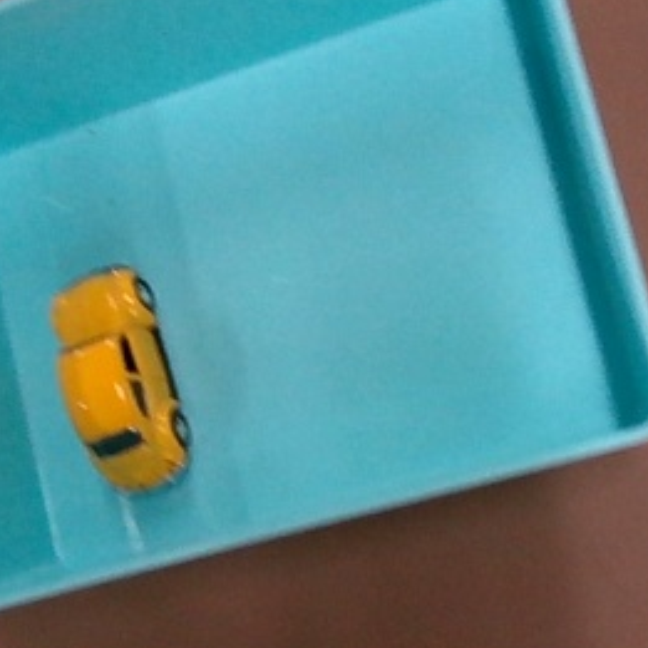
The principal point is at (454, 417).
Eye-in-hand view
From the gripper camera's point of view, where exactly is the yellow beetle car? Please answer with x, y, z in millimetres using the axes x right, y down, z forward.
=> -151, -15, 432
